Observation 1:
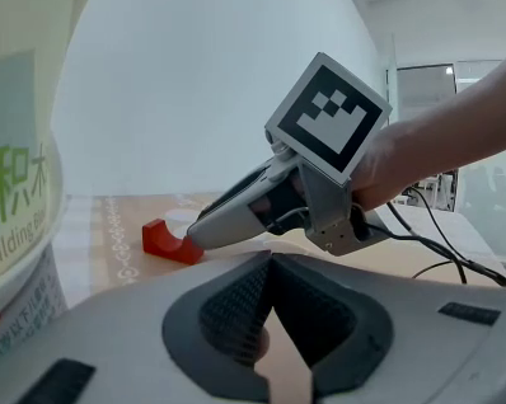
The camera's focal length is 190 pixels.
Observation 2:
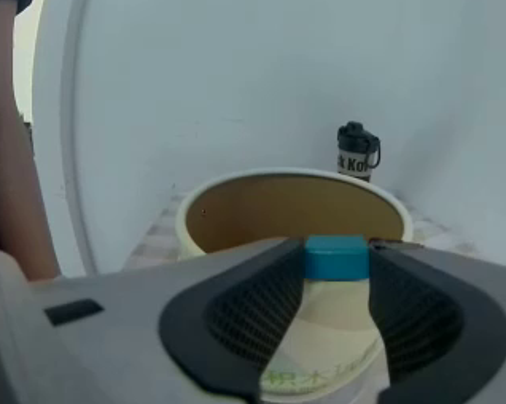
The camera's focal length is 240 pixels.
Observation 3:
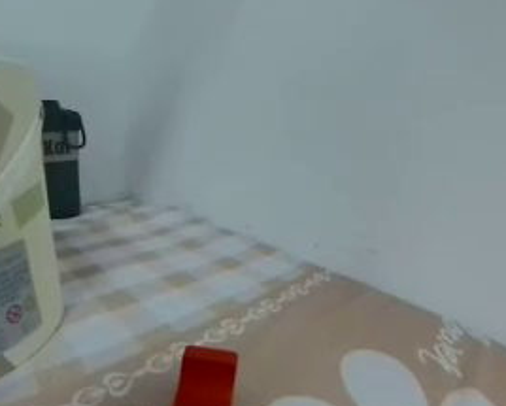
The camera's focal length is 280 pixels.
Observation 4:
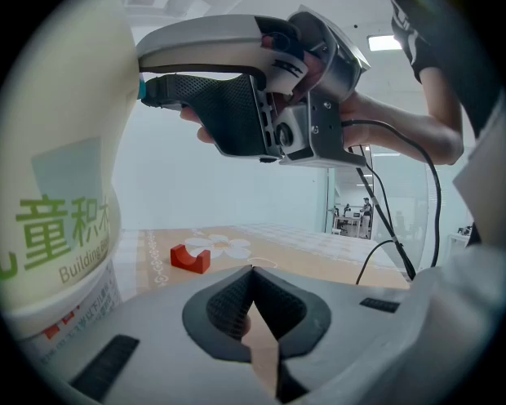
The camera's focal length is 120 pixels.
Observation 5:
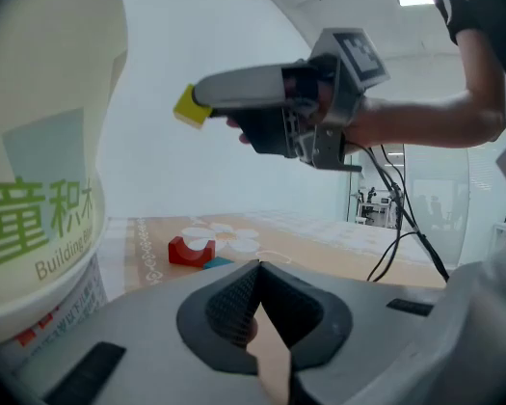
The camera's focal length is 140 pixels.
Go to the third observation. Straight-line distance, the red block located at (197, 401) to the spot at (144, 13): 0.728 metres.
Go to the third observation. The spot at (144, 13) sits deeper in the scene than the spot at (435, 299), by 0.292 metres.
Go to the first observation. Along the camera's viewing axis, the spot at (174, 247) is 0.201 metres out.
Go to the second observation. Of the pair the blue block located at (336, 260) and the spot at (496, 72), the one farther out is the spot at (496, 72).
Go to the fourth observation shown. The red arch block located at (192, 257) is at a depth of 0.189 metres.
